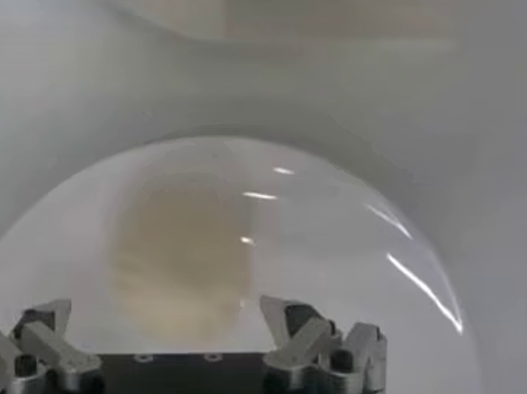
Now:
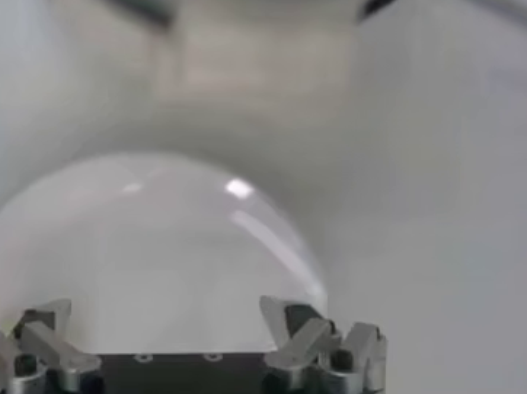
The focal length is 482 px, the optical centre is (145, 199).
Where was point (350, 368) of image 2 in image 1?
on the gripper
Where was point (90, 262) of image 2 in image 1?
[129, 288]
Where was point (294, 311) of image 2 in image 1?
on the gripper
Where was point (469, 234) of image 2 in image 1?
out of view
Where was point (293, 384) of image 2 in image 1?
on the gripper
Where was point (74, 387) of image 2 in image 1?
on the gripper
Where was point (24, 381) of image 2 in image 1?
on the gripper
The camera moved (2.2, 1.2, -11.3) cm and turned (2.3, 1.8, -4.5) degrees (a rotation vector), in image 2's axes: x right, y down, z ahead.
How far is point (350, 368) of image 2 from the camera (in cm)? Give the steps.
Same point in image 1: it moves with the camera, so can't triangulate
Estimated depth ~ 14.9 cm
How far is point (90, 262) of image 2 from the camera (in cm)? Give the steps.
Same point in image 1: (129, 288)
Lens distortion: small
Without the rotation = (129, 288) rotated by (-2.3, -1.8, 4.5) degrees = (106, 306)
Shift in y = 306 - 262 = 44 px
Pixels from centre = 306 - 199 = 107 px
Depth = (focal length * move down - pixels from centre * move ahead) / shift = (482 * 1.2 - 107 * (-11.3)) / 44 = (578.4 - (-1209.1)) / 44 = 1787.5 / 44 = 40.6 cm
